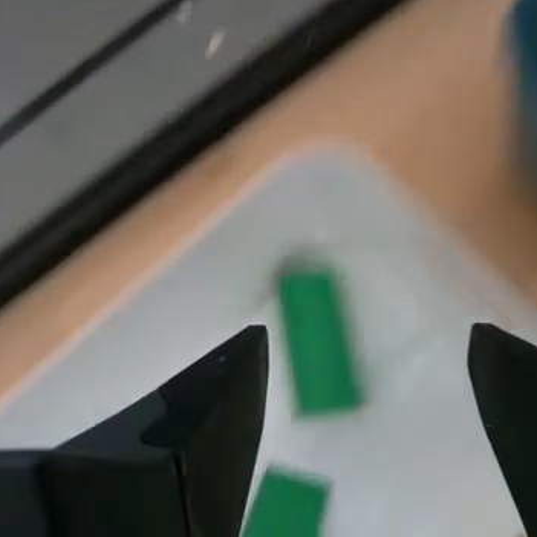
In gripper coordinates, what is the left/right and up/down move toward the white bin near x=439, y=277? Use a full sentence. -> The sideways and vertical offset from the gripper's axis to the white bin near x=439, y=277 is 4.5 centimetres right and 2.8 centimetres down.
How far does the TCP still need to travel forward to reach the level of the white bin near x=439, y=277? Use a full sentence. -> Ignoring sideways offset, the white bin near x=439, y=277 is ahead of the fingertips along the tool axis by 11.9 centimetres.
